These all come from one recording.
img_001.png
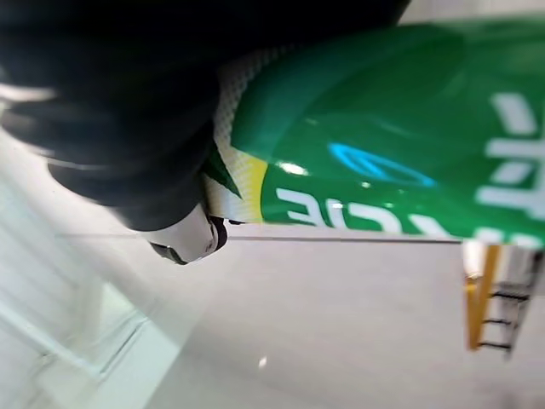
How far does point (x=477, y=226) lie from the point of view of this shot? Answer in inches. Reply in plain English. Somewhere near 2.4 inches.
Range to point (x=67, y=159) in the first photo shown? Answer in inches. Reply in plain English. Around 2.6 inches.
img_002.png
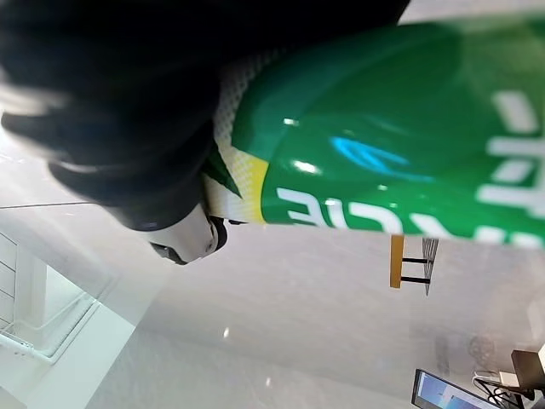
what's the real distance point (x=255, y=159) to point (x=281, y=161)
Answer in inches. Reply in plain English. Approximately 0.3 inches.
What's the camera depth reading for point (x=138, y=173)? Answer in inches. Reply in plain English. About 2.8 inches.
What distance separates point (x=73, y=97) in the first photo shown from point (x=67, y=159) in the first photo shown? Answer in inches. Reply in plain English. The distance is about 0.7 inches.
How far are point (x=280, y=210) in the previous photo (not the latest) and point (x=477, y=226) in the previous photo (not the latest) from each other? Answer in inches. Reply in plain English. roughly 2.0 inches
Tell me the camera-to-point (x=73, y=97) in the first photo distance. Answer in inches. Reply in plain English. 2.1 inches, roughly.
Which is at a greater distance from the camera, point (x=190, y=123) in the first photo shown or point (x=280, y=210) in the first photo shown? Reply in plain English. That would be point (x=280, y=210) in the first photo shown.
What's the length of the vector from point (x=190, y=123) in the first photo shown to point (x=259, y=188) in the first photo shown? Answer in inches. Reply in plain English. Just about 1.1 inches.
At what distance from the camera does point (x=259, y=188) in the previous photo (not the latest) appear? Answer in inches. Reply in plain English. About 3.4 inches.
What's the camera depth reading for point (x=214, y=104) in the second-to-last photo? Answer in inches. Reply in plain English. Around 3.0 inches.
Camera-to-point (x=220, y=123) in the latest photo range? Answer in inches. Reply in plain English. It's roughly 3.2 inches from the lens.
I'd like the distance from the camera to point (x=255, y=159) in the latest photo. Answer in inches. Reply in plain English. Estimated at 3.2 inches.
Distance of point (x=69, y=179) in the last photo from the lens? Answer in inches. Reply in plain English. The depth is 2.8 inches.
